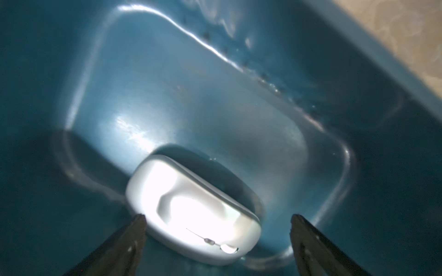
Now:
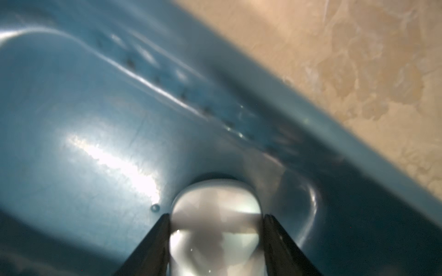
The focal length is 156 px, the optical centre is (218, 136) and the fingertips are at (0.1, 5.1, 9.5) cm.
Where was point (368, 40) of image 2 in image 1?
[409, 17]
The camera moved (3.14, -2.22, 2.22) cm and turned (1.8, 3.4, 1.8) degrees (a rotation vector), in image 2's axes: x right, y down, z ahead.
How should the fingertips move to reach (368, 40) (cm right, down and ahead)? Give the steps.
In image 1: (409, 17)
Lens distortion: small, but non-square pixels can throw off triangulation
Depth ≈ 9.9 cm
Right of the camera ≈ 9.6 cm
Down from the camera ≈ -5.8 cm
Offset = (right, down, depth) - fingertips = (9.6, -5.8, 9.9) - (0.1, 5.1, 9.5) = (9.5, -10.9, 0.4) cm
Is that point where the fingertips would close? no
